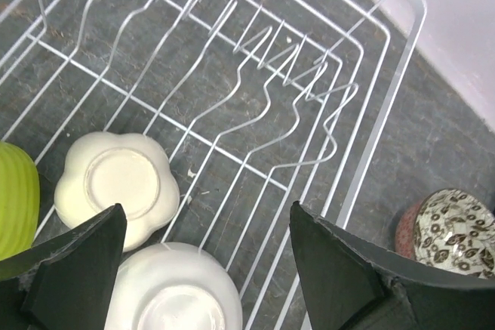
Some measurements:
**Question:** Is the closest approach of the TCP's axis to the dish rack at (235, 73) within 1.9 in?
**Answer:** No

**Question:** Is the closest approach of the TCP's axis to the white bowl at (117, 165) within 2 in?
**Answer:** No

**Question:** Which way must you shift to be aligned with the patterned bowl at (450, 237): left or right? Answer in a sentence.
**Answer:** It's right for the patterned bowl at (450, 237).

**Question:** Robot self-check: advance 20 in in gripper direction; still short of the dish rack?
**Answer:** No

